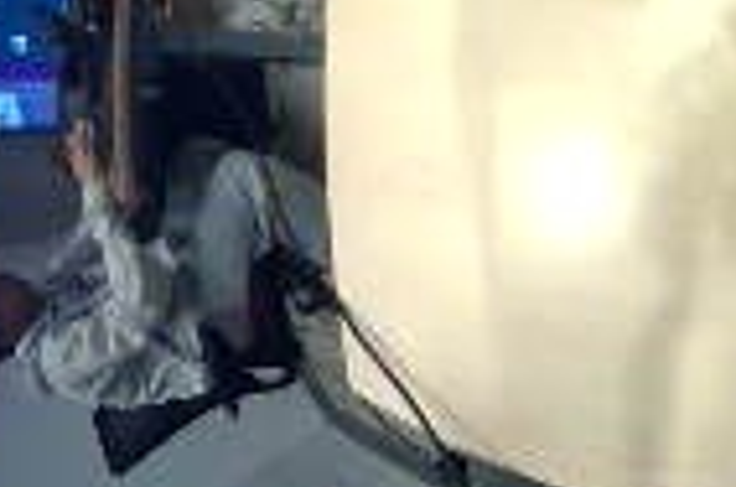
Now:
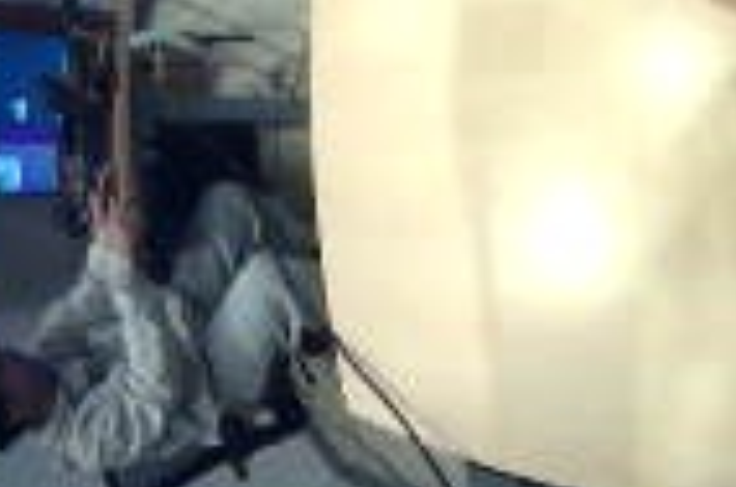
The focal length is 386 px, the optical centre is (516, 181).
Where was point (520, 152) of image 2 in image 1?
[599, 104]
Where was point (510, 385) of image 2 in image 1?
[548, 387]
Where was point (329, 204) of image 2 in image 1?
[338, 147]
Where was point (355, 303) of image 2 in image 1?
[363, 270]
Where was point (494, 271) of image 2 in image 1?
[546, 253]
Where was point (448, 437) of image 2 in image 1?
[463, 431]
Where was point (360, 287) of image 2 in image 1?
[370, 252]
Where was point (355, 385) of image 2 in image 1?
[357, 361]
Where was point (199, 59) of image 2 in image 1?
out of view
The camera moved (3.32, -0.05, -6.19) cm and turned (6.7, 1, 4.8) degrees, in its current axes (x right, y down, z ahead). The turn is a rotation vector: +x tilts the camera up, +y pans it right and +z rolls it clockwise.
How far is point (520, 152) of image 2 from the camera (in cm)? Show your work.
Match in image 1: (599, 104)
Lens distortion: small
Corrected for the turn = (599, 104) rotated by (-6.7, -1, -4.8) degrees = (586, 144)
Disparity in x = 586 - 520 = 66 px
Pixels from centre = 586 - 516 = 70 px
Depth = (focal length * move right - pixels from centre * move ahead) / disparity = (386 * 3.32 - 70 * (-6.19)) / 66 = (1281.52 - (-433.3)) / 66 = 1714.82 / 66 = 26.0 cm
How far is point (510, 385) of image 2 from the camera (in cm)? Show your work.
Match in image 1: (548, 387)
Lens distortion: too large to triangulate
Depth: about 27.5 cm
